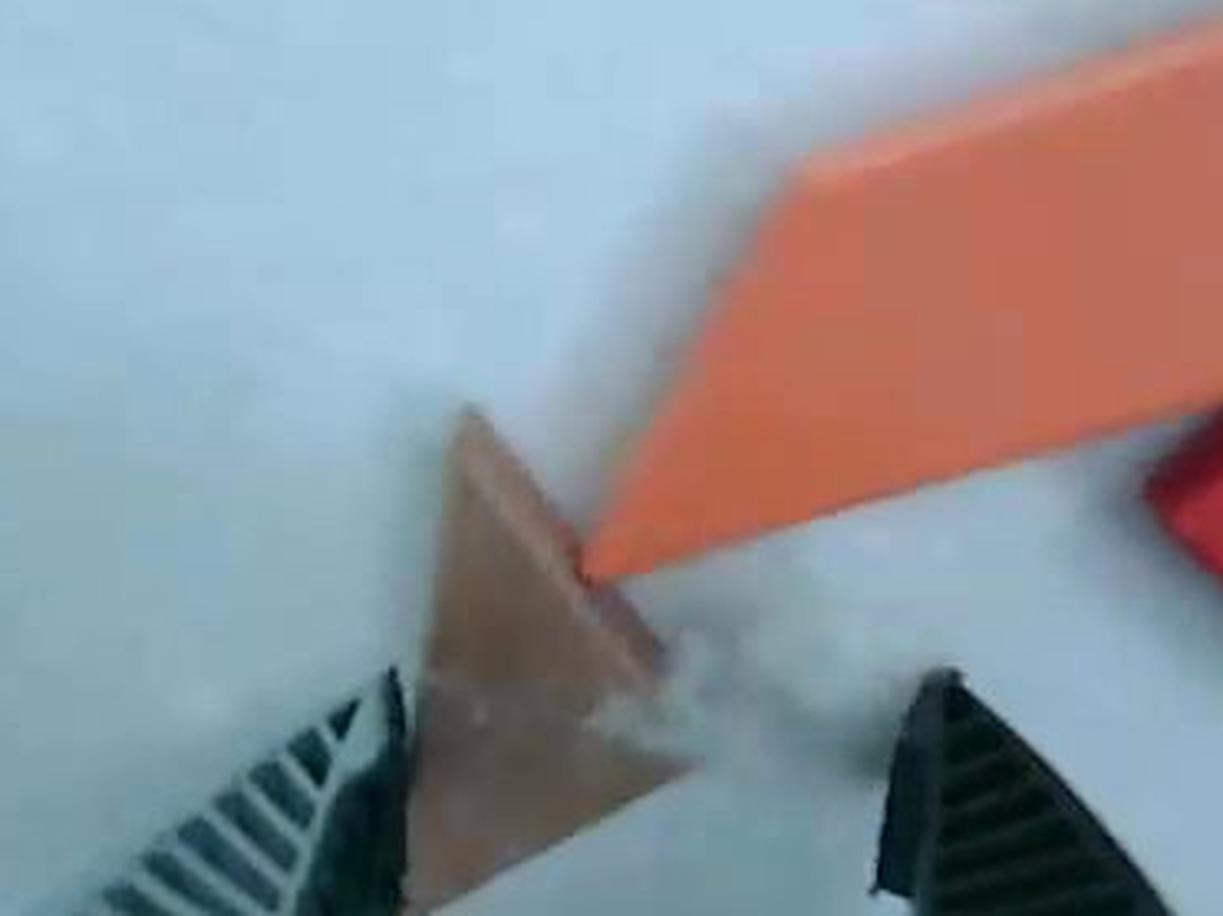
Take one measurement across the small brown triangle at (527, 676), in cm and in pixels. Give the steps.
Real span ≈ 1.9 cm
Opposite edges: (427, 667), (647, 688)
Span in pixels = √((647 - 427)² + (688 - 667)²) = 221 px
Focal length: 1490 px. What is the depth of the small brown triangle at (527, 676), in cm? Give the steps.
Distance = focal length · real span / span in pixels = 1490 · 1.9 / 221 = 12.8 cm
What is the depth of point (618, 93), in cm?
11.3
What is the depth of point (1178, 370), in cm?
10.6
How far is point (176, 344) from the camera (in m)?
0.13
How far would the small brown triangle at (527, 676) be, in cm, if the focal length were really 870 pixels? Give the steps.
Distance = focal length · real span / span in pixels = 870 · 1.9 / 221 = 7.5 cm
